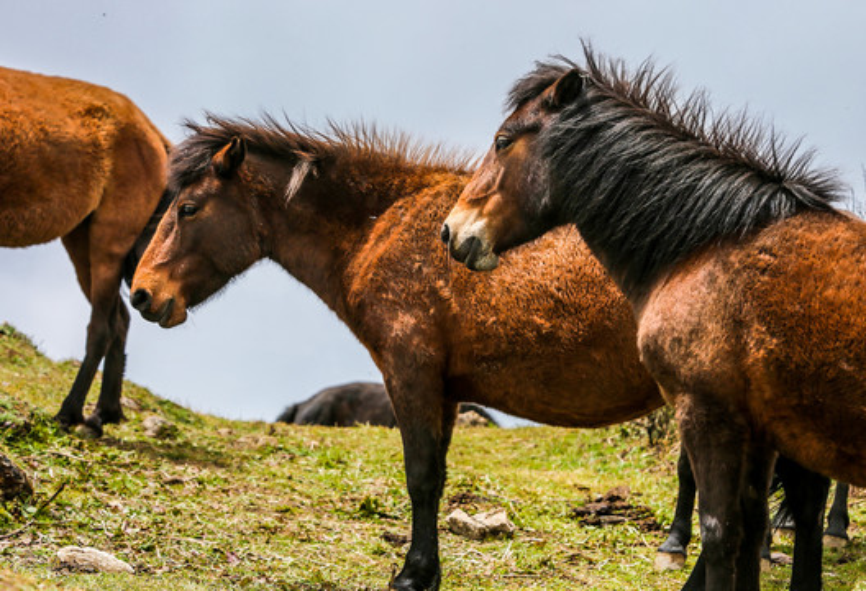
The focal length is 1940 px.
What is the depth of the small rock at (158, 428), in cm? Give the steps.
Endpoints: (141, 423), (178, 431)
Actual span ≈ 37.2 cm
Span in the image = √((178 − 141)² + (431 − 423)²) = 38 px
Distance = focal length × actual span / span in the image = 1940 × 37.2 / 38 = 1899.2 cm
